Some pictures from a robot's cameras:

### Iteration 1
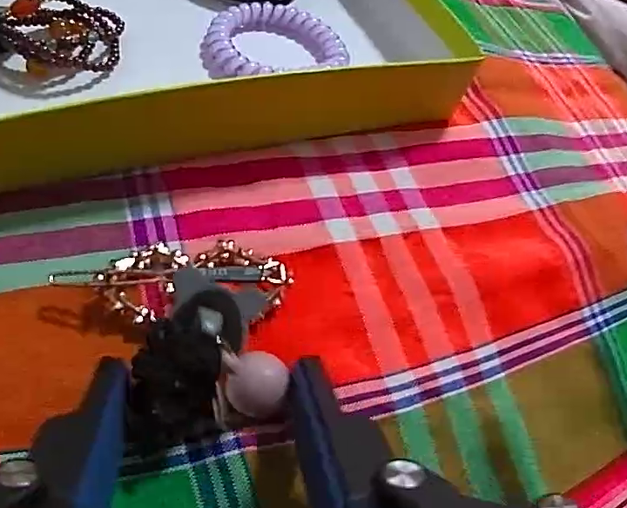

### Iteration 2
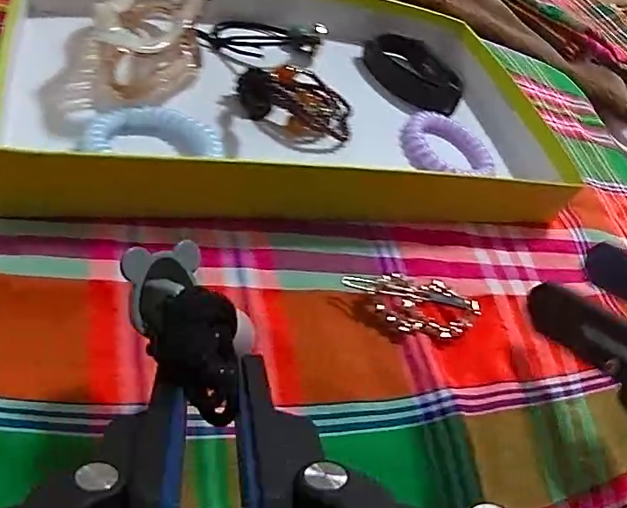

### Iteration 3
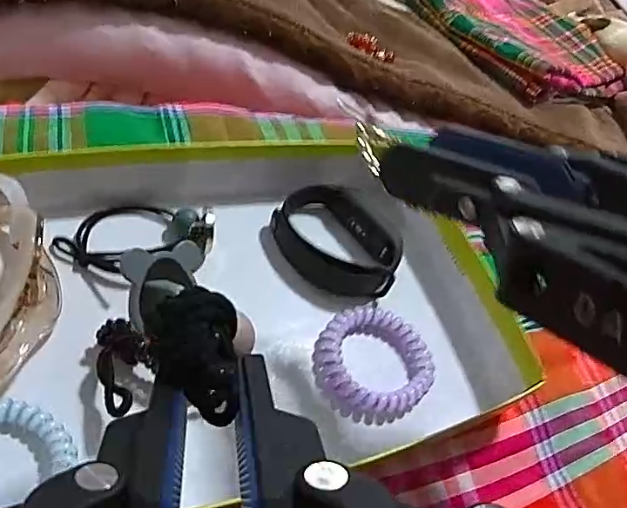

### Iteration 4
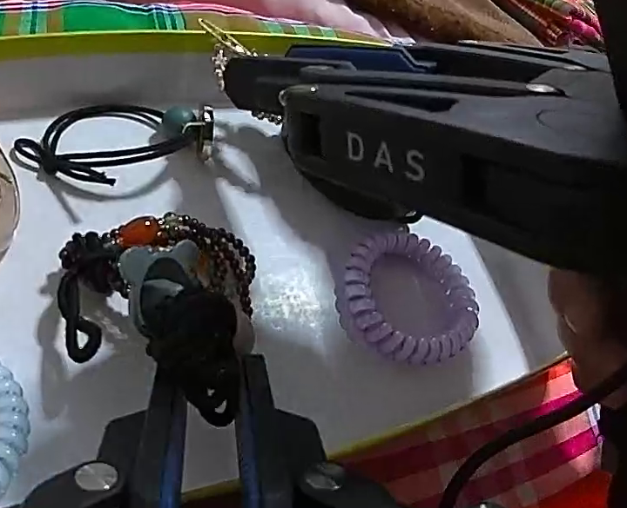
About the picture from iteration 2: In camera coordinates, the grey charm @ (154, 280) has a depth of five inches.
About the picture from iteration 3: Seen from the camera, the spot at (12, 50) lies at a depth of fourteen inches.

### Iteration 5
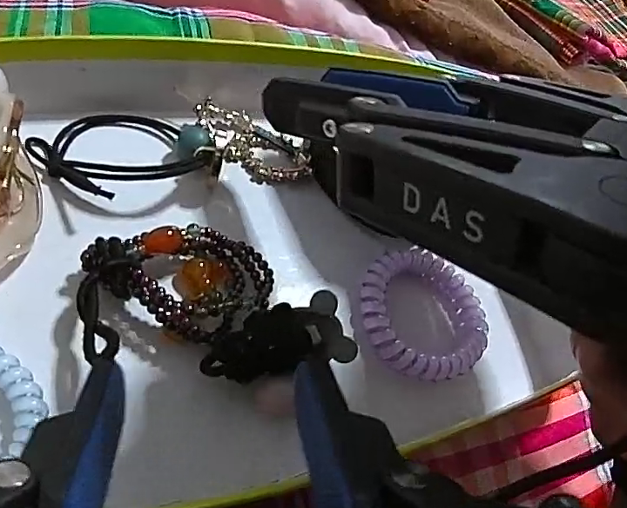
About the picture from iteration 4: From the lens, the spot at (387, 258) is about eight inches away.
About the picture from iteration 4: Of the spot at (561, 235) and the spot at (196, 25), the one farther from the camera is the spot at (196, 25).

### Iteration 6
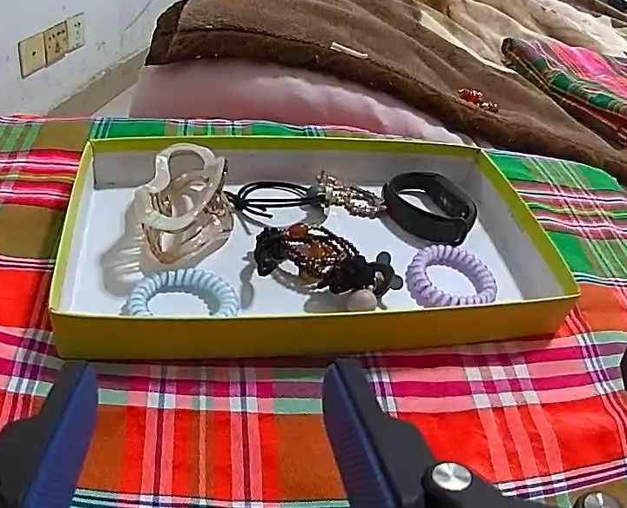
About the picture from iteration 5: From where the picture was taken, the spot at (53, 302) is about six inches away.
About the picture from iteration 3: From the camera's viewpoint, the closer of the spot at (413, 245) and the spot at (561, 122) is the spot at (413, 245).
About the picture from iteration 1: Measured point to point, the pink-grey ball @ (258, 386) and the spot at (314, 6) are seven inches apart.
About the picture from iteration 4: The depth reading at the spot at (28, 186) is six inches.
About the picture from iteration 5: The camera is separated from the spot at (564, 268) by three inches.
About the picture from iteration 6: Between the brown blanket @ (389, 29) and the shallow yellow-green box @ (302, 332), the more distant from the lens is the brown blanket.
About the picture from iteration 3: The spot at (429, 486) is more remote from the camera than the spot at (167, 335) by four inches.
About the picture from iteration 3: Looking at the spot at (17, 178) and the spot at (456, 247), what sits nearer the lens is the spot at (17, 178).
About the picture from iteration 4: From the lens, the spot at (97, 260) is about five inches away.
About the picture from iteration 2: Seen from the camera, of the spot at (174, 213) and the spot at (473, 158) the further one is the spot at (473, 158).
